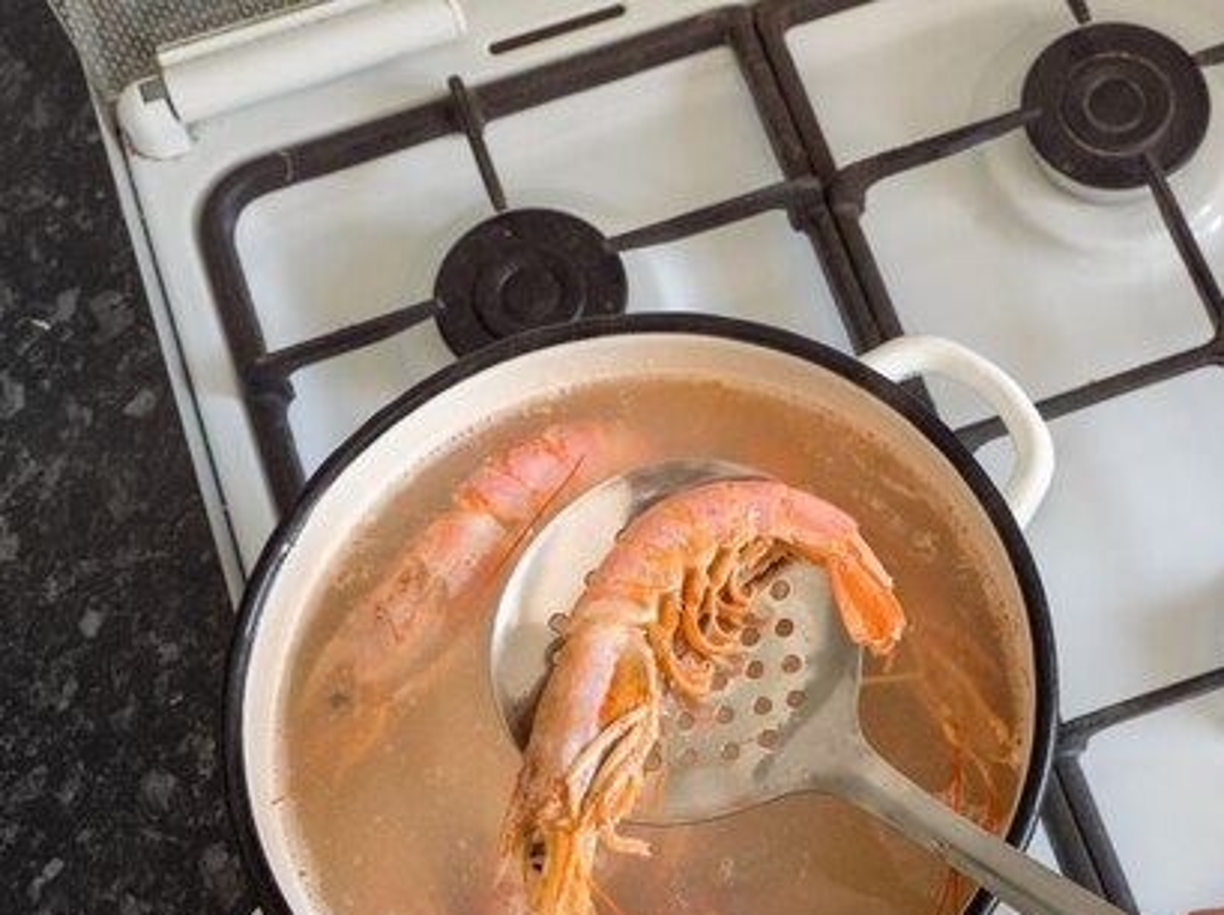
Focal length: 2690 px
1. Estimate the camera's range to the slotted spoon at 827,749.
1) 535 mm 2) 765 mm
2
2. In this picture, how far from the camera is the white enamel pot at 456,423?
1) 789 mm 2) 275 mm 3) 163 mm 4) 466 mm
1
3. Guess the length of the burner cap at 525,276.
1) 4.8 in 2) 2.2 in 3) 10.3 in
2
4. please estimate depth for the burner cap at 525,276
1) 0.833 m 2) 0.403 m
1
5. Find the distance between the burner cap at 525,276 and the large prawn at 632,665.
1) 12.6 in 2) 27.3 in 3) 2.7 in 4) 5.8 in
4
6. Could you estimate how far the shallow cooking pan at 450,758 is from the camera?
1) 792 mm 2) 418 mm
1
